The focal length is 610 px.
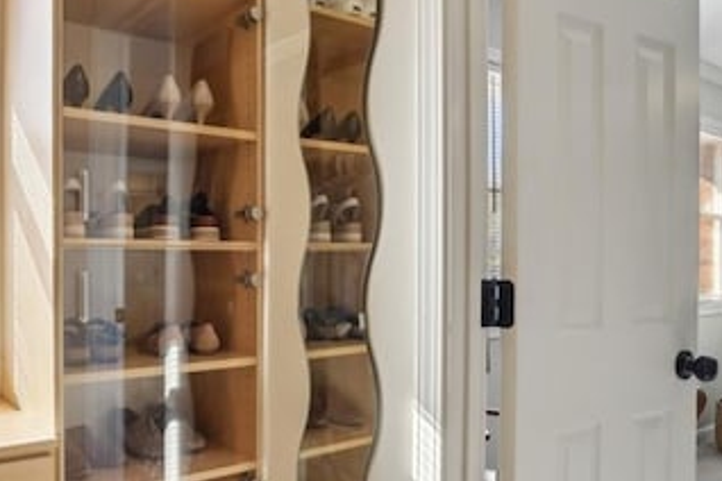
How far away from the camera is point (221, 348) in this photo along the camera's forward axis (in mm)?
1675

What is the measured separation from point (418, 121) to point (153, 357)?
0.91 m

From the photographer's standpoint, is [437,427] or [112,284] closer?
[437,427]

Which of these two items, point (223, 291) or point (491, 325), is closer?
point (491, 325)

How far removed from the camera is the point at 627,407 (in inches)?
59.8

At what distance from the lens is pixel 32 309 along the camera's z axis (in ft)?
4.48

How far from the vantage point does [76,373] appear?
1.39 m

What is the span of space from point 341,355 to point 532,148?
607 millimetres

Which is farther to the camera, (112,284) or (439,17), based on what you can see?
(112,284)

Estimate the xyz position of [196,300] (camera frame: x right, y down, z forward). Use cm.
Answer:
(-48, 17, 169)

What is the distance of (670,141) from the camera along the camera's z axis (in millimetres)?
1645

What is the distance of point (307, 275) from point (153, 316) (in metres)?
0.45

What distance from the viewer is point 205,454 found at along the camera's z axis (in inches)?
64.8

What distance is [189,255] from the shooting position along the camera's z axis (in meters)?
1.69

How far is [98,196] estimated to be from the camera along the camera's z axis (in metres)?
1.49

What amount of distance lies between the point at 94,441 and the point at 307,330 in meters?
0.63

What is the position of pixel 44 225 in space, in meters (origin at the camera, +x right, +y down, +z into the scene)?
(-0.74, -0.04, 1.32)

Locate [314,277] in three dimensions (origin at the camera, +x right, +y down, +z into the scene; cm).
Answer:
(-13, 10, 153)

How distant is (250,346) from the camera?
165 cm

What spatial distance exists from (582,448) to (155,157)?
4.08ft

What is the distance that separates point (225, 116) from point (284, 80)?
0.22 meters
